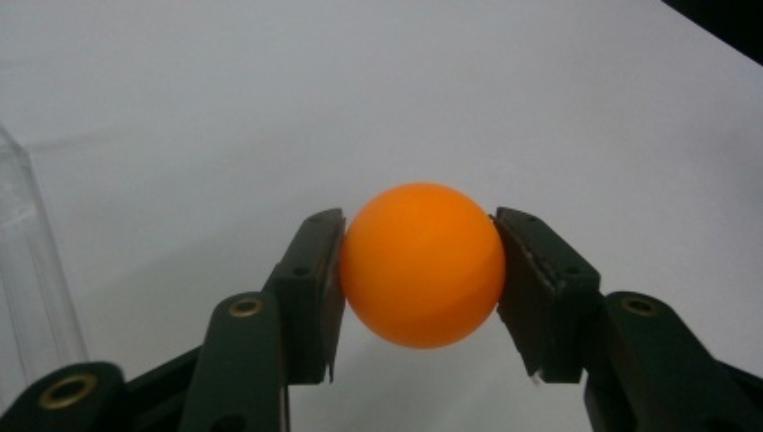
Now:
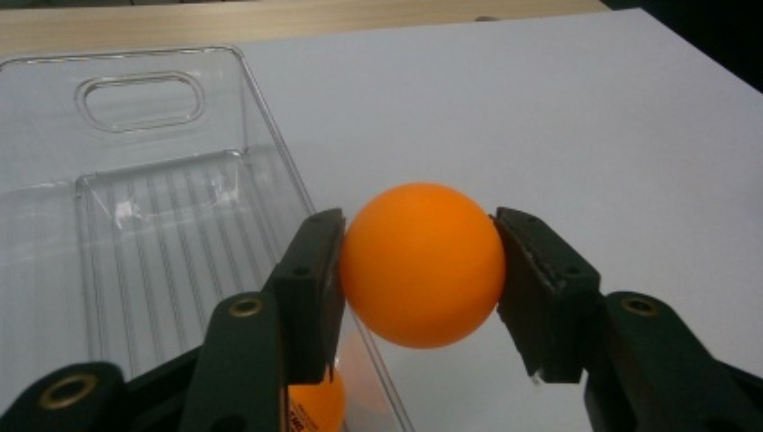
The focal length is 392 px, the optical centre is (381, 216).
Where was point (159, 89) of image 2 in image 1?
out of view
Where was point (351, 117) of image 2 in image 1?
[193, 89]
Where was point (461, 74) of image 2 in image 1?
[348, 24]
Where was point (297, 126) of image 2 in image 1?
[113, 107]
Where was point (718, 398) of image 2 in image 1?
on the gripper
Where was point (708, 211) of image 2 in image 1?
[641, 165]
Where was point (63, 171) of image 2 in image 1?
out of view
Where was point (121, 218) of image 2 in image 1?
out of view
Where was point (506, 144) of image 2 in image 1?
[401, 107]
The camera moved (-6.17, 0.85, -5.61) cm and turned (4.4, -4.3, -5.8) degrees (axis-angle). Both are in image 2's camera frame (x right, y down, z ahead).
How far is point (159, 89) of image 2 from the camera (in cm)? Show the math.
Same point in image 1: out of view, so can't triangulate
Estimated depth: about 20.3 cm
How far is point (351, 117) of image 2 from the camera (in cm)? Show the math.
Same point in image 1: (193, 89)
Lens distortion: small
Without the rotation = (193, 89) rotated by (-4.4, 4.3, 5.8) degrees = (243, 109)
Shift in x = 243 - 351 = -108 px
Pixels from centre = 243 - 381 = -138 px
Depth = (focal length * move right - pixels from centre * move ahead) / shift = (392 * (-6.17) - (-138) * (-5.61)) / (-108) = (-2418.64 - 774.18) / (-108) = -3192.82 / (-108) = 29.6 cm
